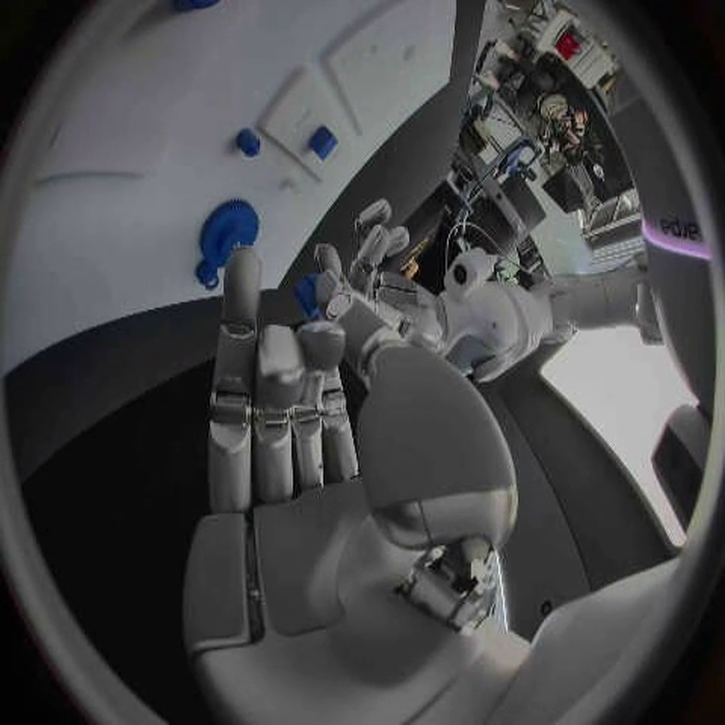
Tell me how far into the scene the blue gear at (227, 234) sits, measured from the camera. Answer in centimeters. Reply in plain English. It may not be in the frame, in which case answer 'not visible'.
Along the camera's viewing axis, the blue gear at (227, 234) is 14.9cm out.

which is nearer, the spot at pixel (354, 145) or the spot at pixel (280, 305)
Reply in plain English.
Looking at the spot at pixel (354, 145) and the spot at pixel (280, 305), the camera sits closer to the spot at pixel (354, 145).

